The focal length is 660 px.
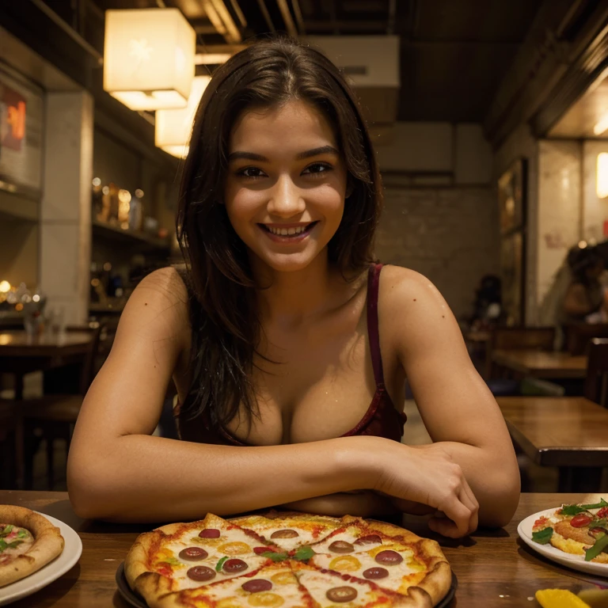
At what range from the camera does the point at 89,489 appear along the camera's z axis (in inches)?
41.5

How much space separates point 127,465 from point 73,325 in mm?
5654

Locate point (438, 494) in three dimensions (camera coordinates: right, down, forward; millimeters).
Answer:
(209, 294, 1024)

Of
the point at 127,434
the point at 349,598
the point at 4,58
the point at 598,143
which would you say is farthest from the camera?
the point at 598,143

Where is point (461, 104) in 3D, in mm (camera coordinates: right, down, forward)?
(2354, -2967, 9875)

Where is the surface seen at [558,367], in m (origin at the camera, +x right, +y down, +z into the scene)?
(1.43, 0.36, 3.72)

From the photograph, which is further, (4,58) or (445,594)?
(4,58)

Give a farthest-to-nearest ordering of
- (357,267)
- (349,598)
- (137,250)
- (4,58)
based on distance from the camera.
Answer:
1. (137,250)
2. (4,58)
3. (357,267)
4. (349,598)

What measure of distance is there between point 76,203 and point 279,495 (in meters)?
6.14

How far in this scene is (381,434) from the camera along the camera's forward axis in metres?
1.43

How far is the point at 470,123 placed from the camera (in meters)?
10.9

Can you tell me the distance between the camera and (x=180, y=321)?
144 cm

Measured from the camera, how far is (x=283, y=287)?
1554 millimetres

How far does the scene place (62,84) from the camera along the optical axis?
6.40 m

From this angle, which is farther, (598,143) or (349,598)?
(598,143)

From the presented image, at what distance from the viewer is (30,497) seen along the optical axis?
1.20m

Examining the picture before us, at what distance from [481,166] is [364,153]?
1018 cm

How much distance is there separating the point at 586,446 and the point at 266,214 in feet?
3.74

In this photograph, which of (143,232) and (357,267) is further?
(143,232)

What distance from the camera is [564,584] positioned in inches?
32.8

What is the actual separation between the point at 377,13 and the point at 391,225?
5.14m

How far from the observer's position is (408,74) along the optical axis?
27.9 ft

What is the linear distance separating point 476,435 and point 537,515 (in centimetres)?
20
